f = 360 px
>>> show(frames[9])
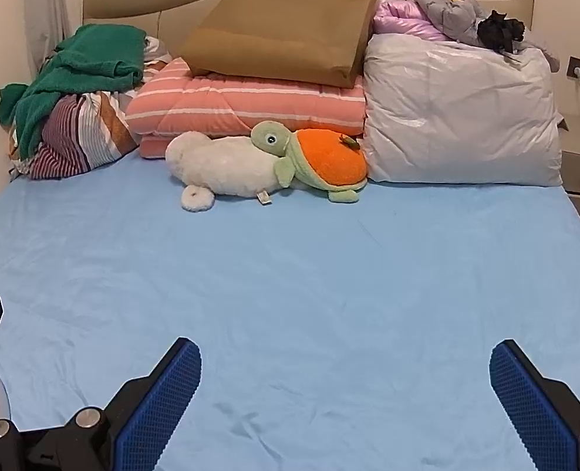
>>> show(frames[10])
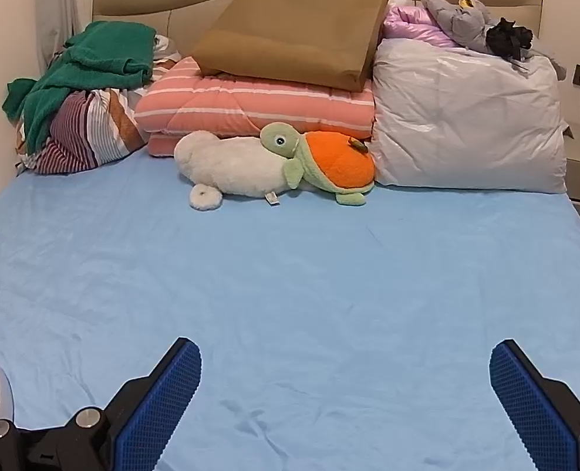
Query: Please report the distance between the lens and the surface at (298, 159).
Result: It's roughly 0.733 metres from the lens.
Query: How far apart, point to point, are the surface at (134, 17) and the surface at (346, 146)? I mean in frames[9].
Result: My estimate is 1.099 metres.
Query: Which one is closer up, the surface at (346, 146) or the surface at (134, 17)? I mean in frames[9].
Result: I'd say the surface at (346, 146).
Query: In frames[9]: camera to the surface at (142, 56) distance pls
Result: I'd estimate 1.030 metres.
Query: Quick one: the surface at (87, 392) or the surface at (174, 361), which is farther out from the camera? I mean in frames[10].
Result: It's the surface at (87, 392).
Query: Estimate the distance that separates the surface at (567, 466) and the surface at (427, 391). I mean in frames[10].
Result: It comes to 0.408 metres.
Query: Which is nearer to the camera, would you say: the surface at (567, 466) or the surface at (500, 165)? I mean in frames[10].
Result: It's the surface at (567, 466).
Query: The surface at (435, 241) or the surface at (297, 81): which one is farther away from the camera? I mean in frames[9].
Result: The surface at (297, 81) is deeper.
